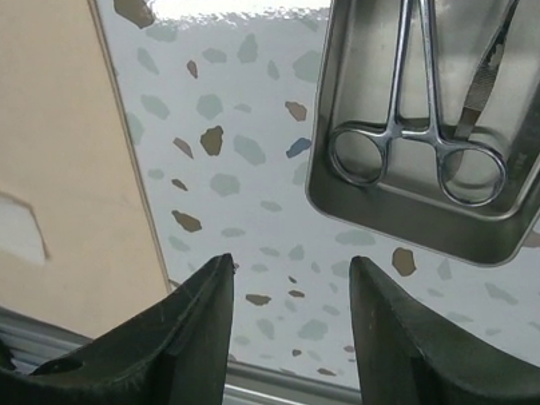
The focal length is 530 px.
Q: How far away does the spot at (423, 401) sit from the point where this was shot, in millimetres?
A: About 65 mm
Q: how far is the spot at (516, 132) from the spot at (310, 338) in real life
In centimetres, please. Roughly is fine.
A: About 20 cm
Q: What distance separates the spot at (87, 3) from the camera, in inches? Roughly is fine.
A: About 9 in
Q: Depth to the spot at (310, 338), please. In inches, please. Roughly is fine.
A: About 14 in
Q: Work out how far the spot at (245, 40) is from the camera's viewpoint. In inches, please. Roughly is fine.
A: About 9 in
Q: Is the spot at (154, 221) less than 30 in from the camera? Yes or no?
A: Yes
